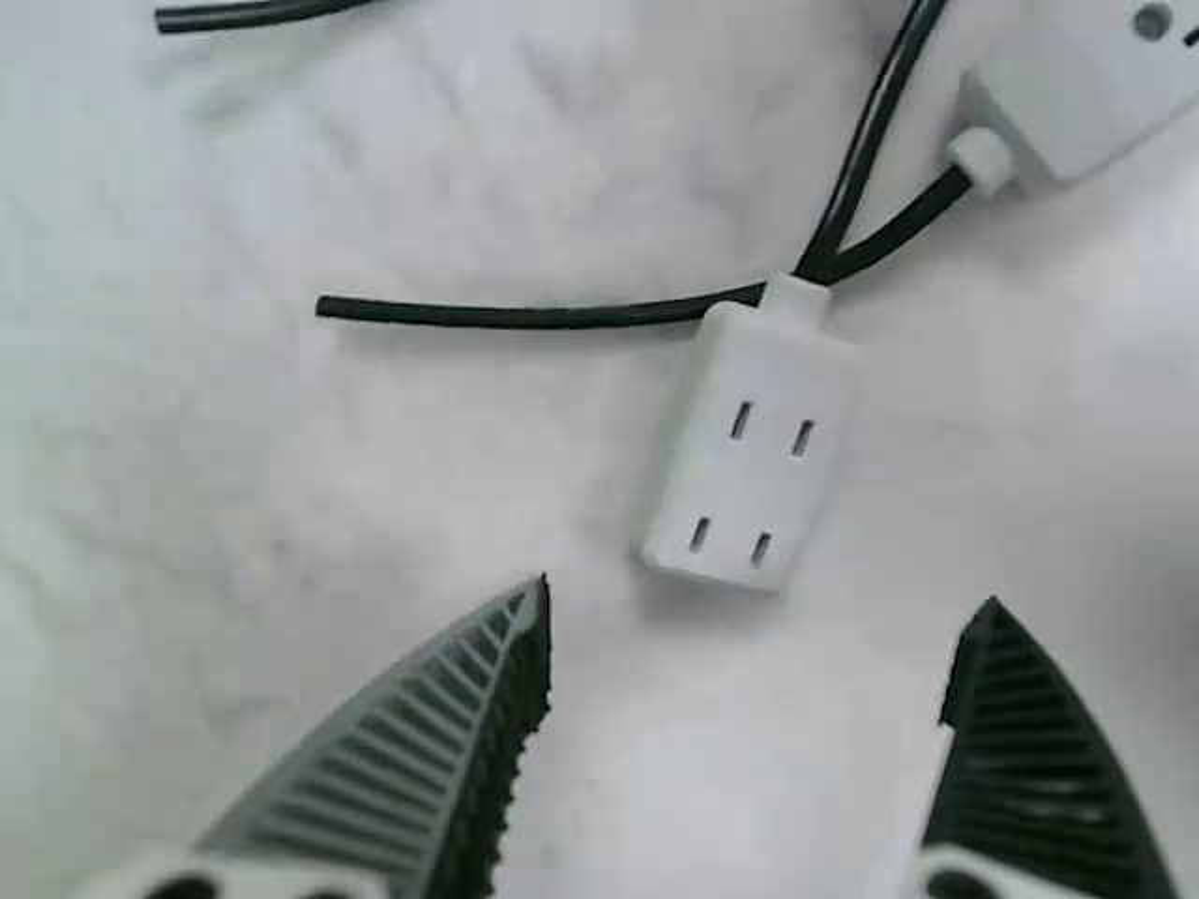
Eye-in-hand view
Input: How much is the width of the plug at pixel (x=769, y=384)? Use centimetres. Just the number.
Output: 3
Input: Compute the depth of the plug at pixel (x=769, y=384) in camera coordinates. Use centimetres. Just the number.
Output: 16
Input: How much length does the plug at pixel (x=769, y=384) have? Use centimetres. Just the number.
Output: 6
